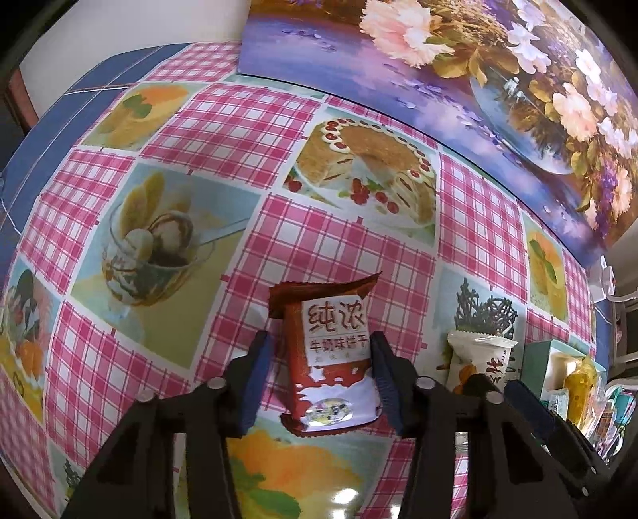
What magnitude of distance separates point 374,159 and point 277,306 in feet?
0.46

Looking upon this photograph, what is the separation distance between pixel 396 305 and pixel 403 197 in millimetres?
83

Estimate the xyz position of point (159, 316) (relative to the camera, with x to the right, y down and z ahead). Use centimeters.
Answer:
(-9.1, 2.4, 11.9)

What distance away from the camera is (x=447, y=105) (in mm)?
172

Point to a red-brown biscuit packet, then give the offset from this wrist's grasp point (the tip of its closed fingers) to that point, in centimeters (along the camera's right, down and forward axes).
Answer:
(330, 359), offset (0.6, 0.4, -2.4)

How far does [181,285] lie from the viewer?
12.6 cm

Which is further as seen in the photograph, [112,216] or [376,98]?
[376,98]

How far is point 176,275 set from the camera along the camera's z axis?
0.13m

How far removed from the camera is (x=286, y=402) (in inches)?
4.67

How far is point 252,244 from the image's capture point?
0.14 metres

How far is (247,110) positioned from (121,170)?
0.396 feet

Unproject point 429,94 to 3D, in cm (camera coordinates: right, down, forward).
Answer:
(10.6, -17.2, 17.0)

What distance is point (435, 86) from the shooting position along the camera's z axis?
16.0 cm

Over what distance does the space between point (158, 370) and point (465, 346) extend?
18.6 centimetres

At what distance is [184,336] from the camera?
119mm

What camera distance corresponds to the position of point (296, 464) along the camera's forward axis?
0.11 metres

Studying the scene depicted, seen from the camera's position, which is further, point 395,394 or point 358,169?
point 358,169

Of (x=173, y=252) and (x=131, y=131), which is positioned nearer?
(x=173, y=252)

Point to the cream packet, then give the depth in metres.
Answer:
[478,351], 0.128 metres
